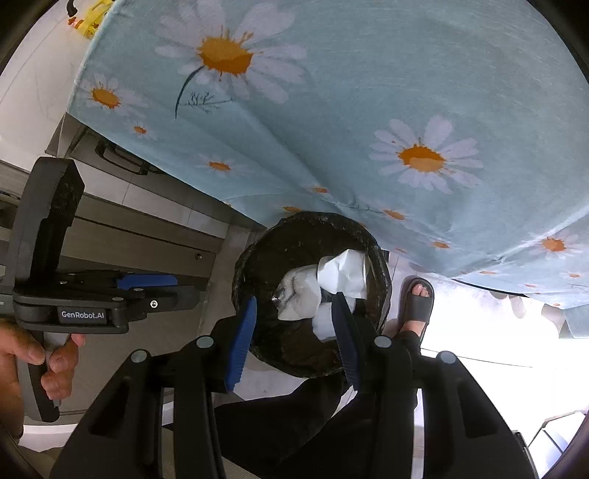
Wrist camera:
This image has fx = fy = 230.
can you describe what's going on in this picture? a hand is holding a black gripper tool with two blue-tipped fingers, reaching toward a black-lined bin with some crumpled white stuff in it. a table with a flowery cloth fills the top of the view, and someone's leg and sandaled foot are visible near the bin.
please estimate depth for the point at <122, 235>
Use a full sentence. The point at <122, 235> sits 60.2cm from the camera.
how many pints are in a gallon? 8 pints
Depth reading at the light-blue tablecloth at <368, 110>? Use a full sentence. Looking through the camera, the light-blue tablecloth at <368, 110> is about 7.3cm away.
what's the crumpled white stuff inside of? a round bin with a black liner
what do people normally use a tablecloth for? it's used to cover a table to protect it and make it look nice.
